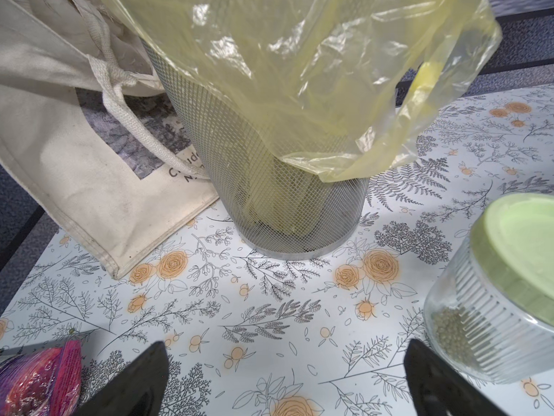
sideways alignment to the cream cloth bag near (x=18, y=51) = 0.200 meters left
finger-to-lime-lidded jar gap = 0.122 meters
the cream cloth bag near (x=18, y=51) approach-axis distance ahead of gripper = 0.151 meters
the yellow plastic bag near (x=304, y=64) target offset from fingertips = 0.009 meters right; 0.095 meters up; 0.061 meters forward
the cream cloth bag near (x=18, y=51) offset above or below gripper aim (wrist camera) = 0.108 meters up
